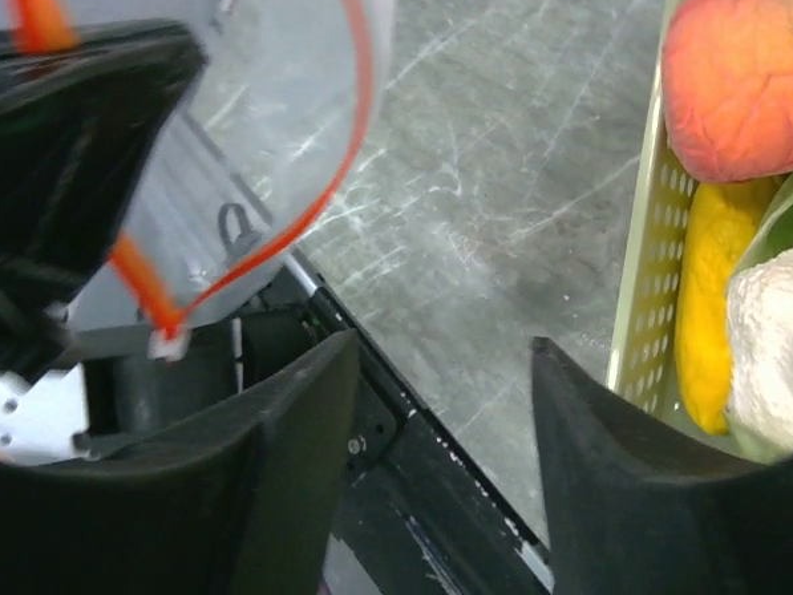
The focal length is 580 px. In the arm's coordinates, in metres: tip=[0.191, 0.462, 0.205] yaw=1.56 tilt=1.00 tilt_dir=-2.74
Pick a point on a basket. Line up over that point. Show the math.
Basket: pixel (642, 369)
Going straight down, the gripper lands at: (638, 312)
Offset right in the image ≈ 0.016 m
Offset up in the image ≈ -0.021 m
Image right, in the arm's axes = (cos(yaw), sin(yaw)) = (cos(1.56), sin(1.56)) = (0.011, 1.000)
Image up, in the arm's axes = (-sin(yaw), cos(yaw)) = (-1.000, 0.011)
Move = offset right × image right + offset up × image up = 0.016 × (0.011, 1.000) + (-0.021) × (-1.000, 0.011) = (0.021, 0.016) m
Goal = tip + move = (0.191, 0.462) + (0.021, 0.016) = (0.212, 0.478) m
Length of the move = √(0.021² + 0.016²) = 0.026 m
Lined up to begin with (within 0.02 m)? 0.026 ≥ 0.02, so no
